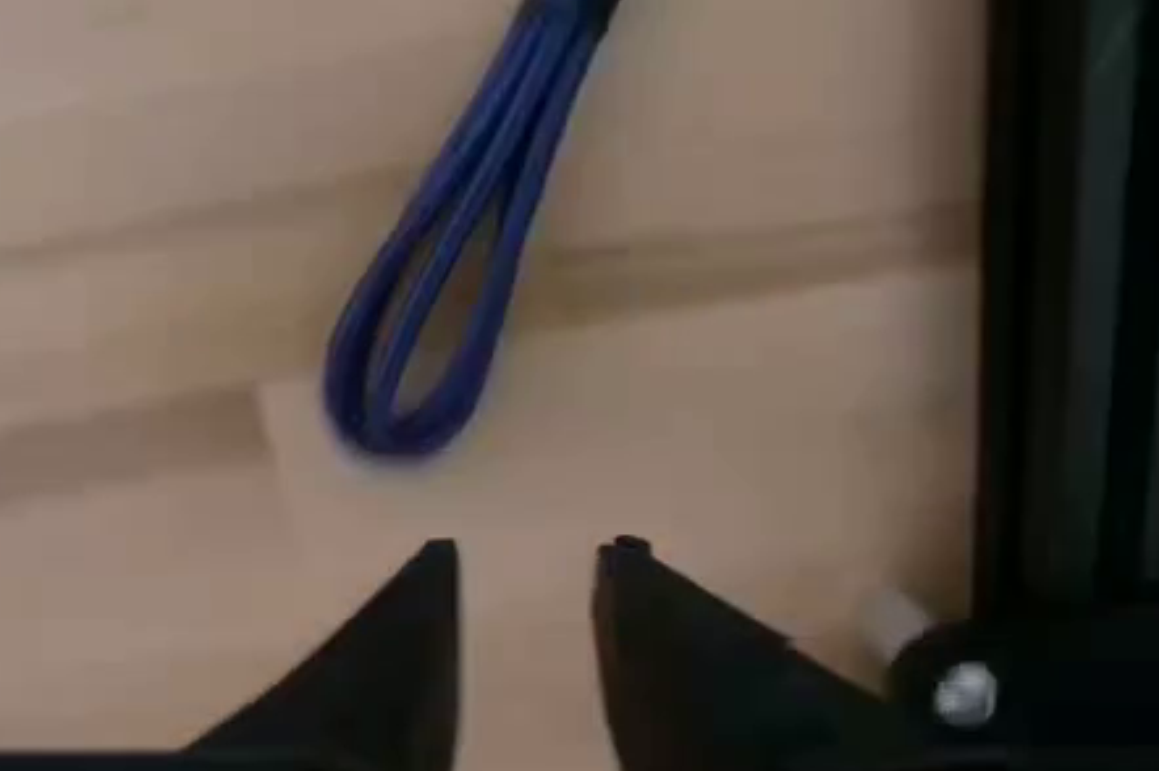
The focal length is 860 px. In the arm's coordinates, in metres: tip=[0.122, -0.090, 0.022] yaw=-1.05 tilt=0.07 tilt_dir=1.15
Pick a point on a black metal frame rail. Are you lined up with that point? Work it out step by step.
Black metal frame rail: at (1092, 260)
Where the gripper would land: (526, 454)
Offset right in the picture ≈ 0.084 m
Offset up in the picture ≈ 0.036 m
Picture right, in the arm's axes = (cos(yaw), sin(yaw)) = (cos(-1.05), sin(-1.05)) = (0.498, -0.867)
Picture up, in the arm's axes = (-sin(yaw), cos(yaw)) = (0.867, 0.498)
Move = offset right * picture right + offset up * picture up = 0.084 * (0.498, -0.867) + 0.036 * (0.867, 0.498) = (0.073, -0.055) m
Goal = tip + move = (0.122, -0.090) + (0.073, -0.055) = (0.195, -0.145) m
Distance to move = sqrt(0.073^2 + (-0.055)^2) = 0.091 m
Lined up (within 0.02 m)? 0.091 >= 0.02, so no
